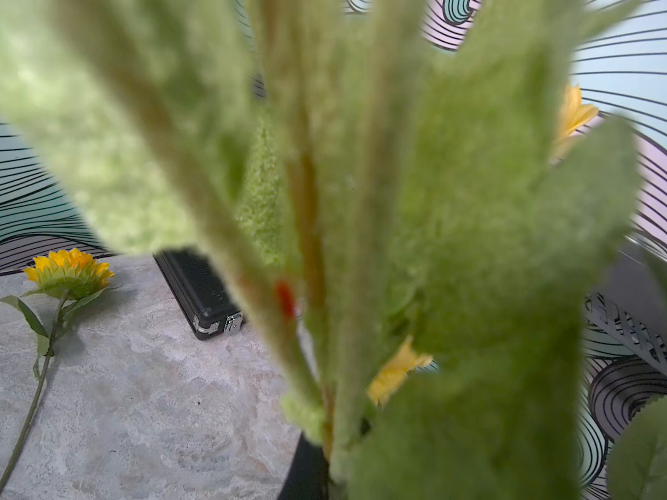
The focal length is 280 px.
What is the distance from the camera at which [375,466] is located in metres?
0.064

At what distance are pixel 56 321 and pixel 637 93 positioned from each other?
767 mm

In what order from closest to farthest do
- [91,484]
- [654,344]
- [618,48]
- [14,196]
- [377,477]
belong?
[377,477] → [91,484] → [618,48] → [654,344] → [14,196]

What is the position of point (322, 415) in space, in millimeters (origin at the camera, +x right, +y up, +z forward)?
(-2, -34, 63)

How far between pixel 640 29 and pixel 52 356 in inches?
30.95

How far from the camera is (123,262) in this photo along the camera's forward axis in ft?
1.653

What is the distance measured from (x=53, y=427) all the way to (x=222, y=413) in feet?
0.587

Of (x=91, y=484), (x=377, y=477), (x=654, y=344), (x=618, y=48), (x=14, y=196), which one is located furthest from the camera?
(x=14, y=196)

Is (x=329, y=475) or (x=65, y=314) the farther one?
(x=65, y=314)

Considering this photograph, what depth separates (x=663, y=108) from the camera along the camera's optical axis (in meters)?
0.311

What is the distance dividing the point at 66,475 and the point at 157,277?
28.3 centimetres

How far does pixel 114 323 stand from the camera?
0.420 m

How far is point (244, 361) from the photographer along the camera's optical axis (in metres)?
0.462

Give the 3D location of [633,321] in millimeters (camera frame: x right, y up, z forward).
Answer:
(376, -84, 356)

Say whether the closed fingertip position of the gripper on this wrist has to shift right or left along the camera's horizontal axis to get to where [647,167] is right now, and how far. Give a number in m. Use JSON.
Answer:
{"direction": "right", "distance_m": 0.366}

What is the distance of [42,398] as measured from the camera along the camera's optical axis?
32.6cm

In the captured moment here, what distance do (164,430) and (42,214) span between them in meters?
0.388

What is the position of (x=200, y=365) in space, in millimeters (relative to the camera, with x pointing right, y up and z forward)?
(-203, -164, 428)

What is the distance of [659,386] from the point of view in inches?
13.87

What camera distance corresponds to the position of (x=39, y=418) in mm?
312

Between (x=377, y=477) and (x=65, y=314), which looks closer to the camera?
(x=377, y=477)

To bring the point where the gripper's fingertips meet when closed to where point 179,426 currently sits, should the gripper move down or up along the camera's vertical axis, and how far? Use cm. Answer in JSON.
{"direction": "down", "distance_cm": 16.2}

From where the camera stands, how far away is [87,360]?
37.1 centimetres

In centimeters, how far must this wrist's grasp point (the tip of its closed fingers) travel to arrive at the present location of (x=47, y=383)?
43.4

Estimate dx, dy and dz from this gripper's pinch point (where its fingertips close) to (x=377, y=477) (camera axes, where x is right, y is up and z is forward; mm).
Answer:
(10, 3, -34)

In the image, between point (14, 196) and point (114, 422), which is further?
point (14, 196)

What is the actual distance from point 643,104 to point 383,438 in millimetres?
470
